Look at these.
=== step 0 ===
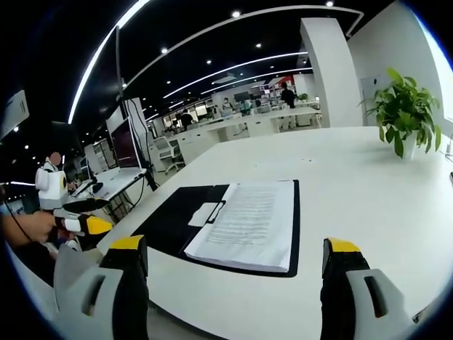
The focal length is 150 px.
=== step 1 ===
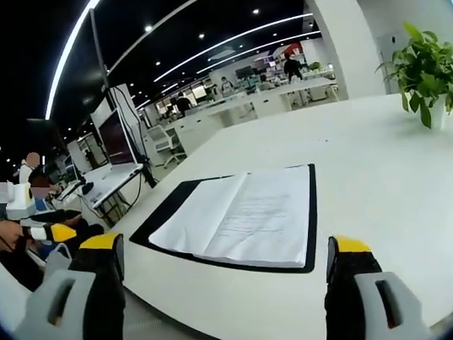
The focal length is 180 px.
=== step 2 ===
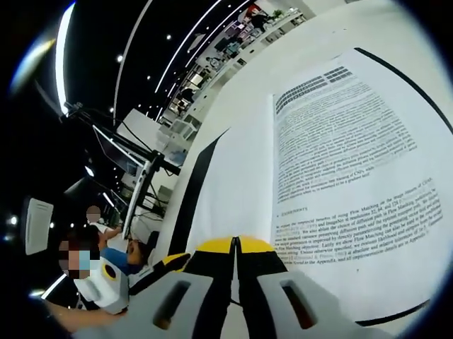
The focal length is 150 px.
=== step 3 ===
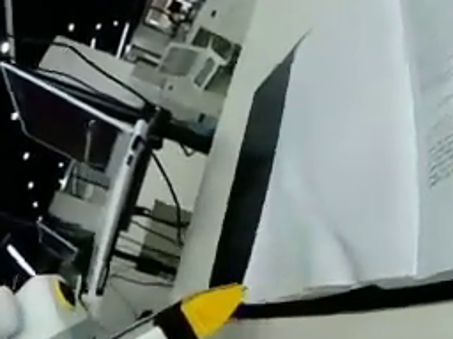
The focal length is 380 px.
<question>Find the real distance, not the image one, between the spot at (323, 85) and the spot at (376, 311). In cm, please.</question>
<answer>21 cm</answer>
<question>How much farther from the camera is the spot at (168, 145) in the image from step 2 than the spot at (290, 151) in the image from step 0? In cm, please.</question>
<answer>308 cm</answer>
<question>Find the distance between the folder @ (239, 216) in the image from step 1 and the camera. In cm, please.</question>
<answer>37 cm</answer>
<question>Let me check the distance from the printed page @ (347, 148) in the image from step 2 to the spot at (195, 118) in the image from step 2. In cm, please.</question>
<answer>317 cm</answer>
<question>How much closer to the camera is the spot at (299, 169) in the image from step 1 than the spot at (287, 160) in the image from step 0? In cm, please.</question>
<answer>15 cm</answer>
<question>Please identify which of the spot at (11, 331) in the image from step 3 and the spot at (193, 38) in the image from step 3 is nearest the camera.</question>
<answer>the spot at (11, 331) in the image from step 3</answer>
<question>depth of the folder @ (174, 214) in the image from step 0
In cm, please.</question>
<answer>47 cm</answer>
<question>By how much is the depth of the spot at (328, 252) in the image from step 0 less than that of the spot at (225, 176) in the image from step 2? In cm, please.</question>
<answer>17 cm</answer>
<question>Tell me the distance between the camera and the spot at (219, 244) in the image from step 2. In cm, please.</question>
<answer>9 cm</answer>
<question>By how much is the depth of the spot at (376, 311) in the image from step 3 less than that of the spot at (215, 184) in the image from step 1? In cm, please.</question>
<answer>39 cm</answer>
